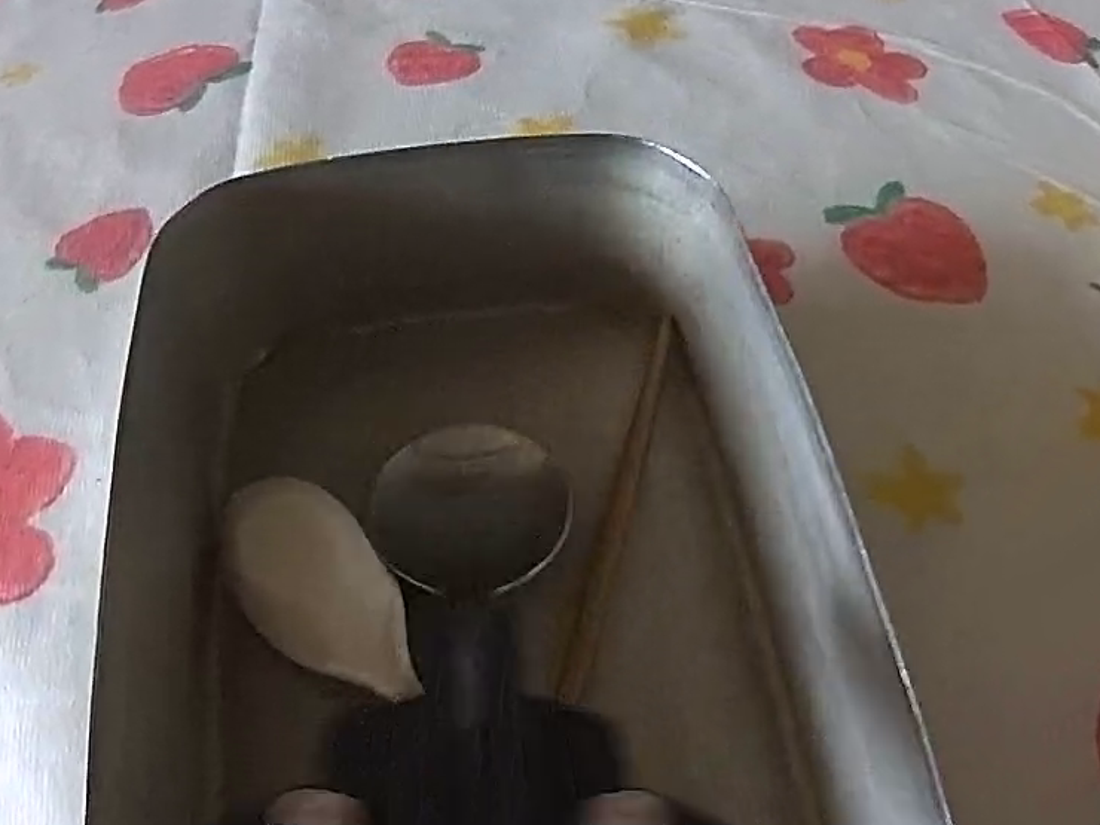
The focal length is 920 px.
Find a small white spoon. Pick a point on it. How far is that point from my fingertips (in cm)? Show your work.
Where the fingertips would meet: pixel (466, 646), depth ≈ 13.1 cm
Small white spoon: pixel (308, 580), depth ≈ 17.8 cm
Ahead = object depth − fingertip depth = 17.8 − 13.1 = 4.7 cm
Right of the fingertips ≈ -3.2 cm
Down from the fingertips ≈ -0.1 cm
Distance = √(ahead² + right² + down²) = √(4.7² + (-3.2)² + (-0.1)²) = 5.7 cm
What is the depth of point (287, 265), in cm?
21.1
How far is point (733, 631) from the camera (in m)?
0.182
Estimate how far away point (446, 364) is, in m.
0.226
